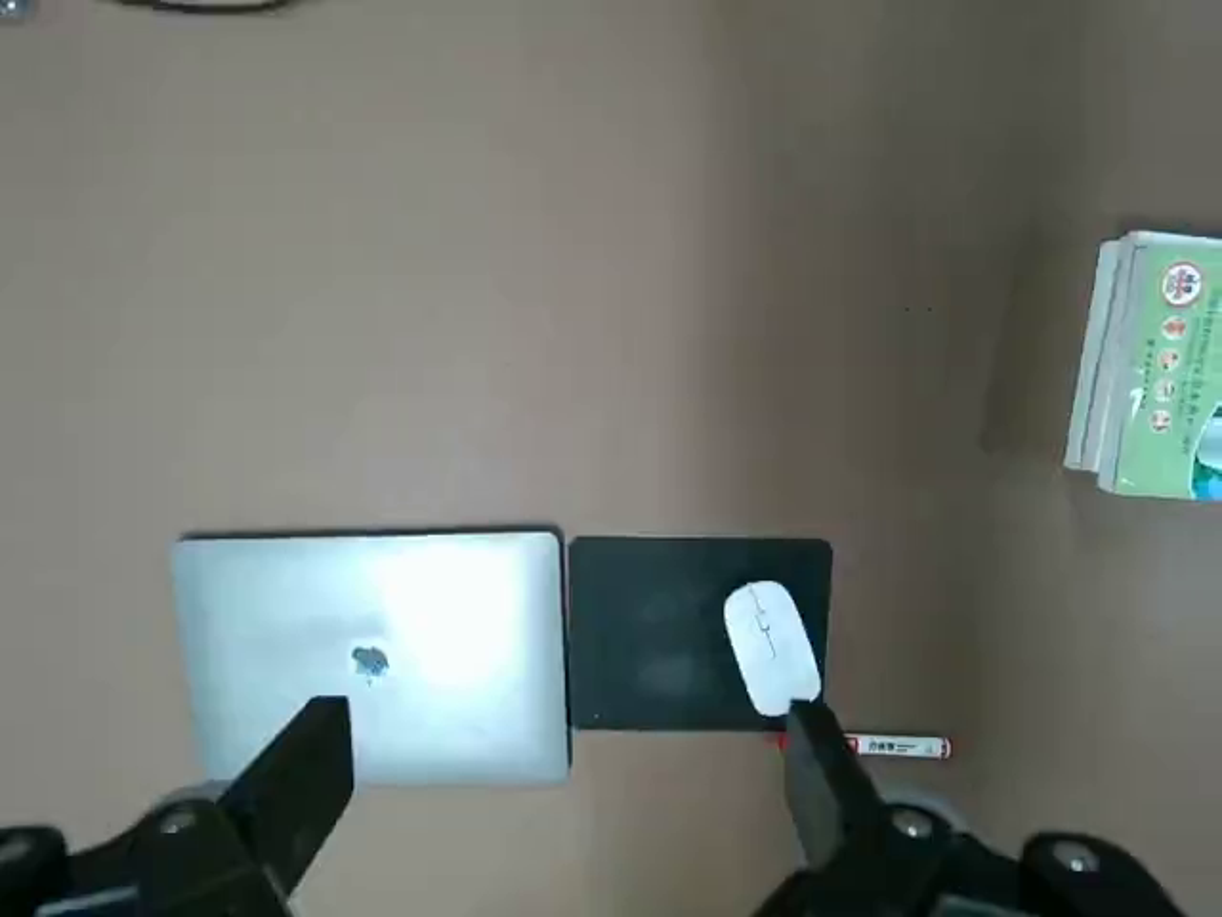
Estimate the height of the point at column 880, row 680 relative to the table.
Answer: Roughly 0.000 metres.
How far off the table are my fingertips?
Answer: Roughly 0.422 metres.
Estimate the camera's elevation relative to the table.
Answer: Roughly 0.569 metres.
